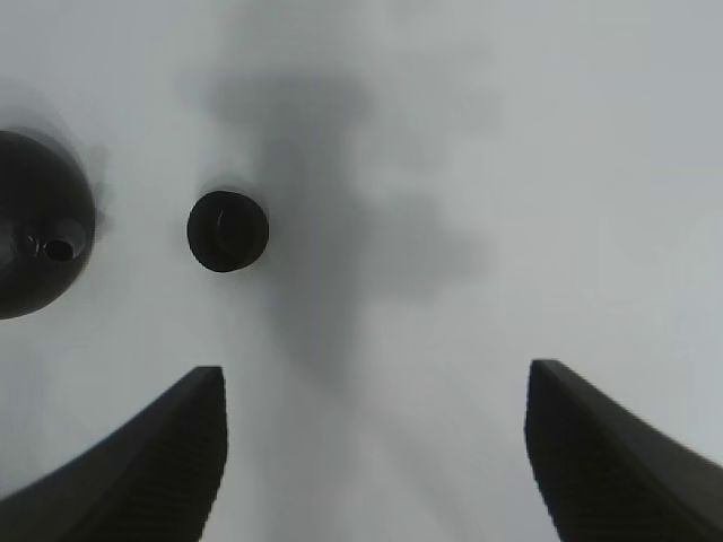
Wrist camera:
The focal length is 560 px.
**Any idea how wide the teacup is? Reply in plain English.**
Something like 1.8 inches.

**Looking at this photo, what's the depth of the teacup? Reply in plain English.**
It's roughly 12.3 inches from the lens.

